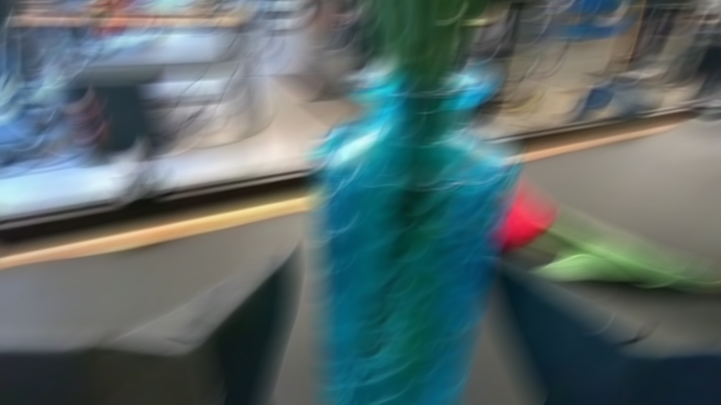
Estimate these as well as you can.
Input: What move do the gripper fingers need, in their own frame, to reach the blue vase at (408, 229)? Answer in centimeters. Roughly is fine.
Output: Right: 0 cm, up: 2 cm, back: 1 cm.
